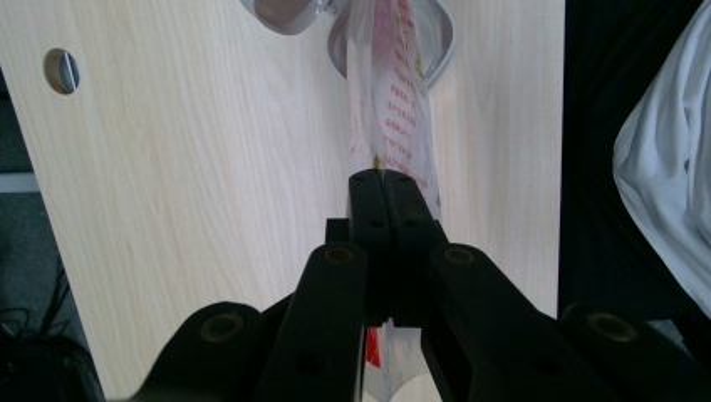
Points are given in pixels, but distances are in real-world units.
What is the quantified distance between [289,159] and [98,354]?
411mm

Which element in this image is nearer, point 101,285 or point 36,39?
point 36,39

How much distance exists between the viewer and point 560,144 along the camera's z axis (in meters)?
0.318

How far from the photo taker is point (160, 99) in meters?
0.387

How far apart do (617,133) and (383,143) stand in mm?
340

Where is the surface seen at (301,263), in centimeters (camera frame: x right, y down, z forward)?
(-6.0, 6.9, 40.1)

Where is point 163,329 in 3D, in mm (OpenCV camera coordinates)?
(-248, 165, 467)

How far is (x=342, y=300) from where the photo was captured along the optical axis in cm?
6.4

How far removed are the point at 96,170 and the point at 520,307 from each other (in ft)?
1.637

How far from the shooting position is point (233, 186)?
395 mm

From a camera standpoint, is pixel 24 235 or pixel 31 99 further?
pixel 24 235

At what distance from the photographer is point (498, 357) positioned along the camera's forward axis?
0.169 feet

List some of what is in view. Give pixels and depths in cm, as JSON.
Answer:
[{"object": "bag", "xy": [394, 108], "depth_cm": 14.7}]

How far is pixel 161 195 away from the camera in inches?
16.41

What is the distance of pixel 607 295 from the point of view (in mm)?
404

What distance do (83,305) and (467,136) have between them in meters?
0.534

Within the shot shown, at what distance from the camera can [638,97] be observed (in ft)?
1.156

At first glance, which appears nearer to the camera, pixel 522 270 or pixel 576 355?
pixel 576 355
